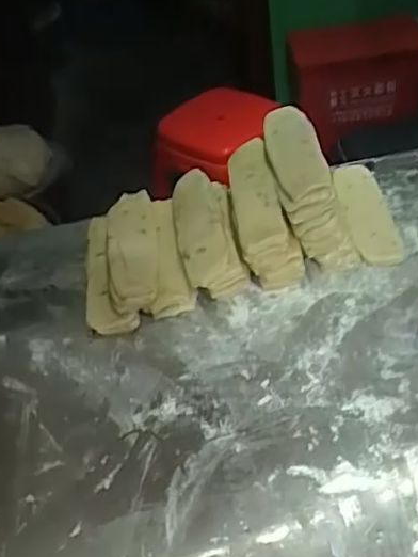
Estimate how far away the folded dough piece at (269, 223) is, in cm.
79.4
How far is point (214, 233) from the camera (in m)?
0.766
